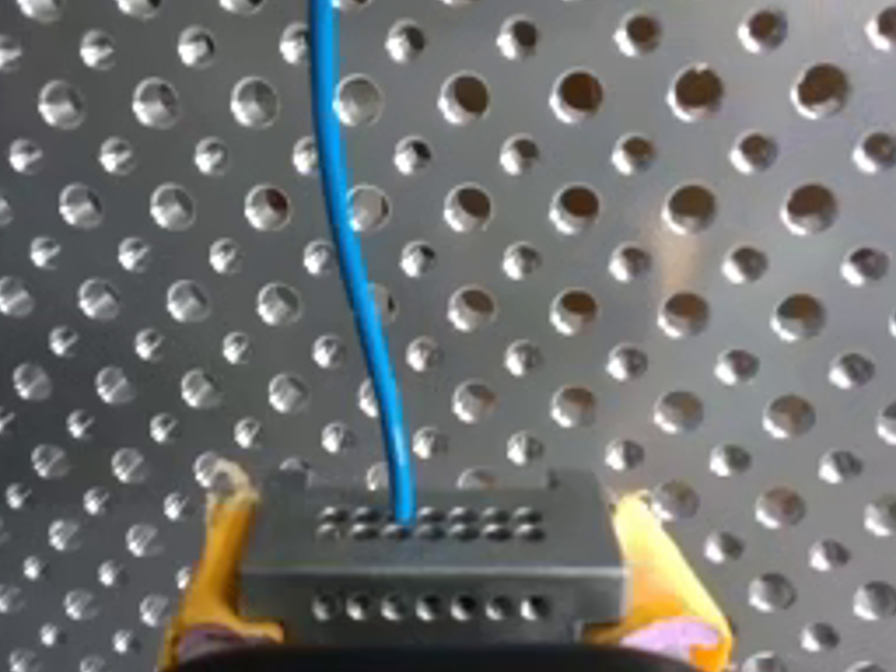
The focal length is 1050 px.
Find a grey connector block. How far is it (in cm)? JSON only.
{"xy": [498, 572], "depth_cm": 11.5}
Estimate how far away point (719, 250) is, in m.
0.19
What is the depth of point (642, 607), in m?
0.12
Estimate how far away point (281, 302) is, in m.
0.22
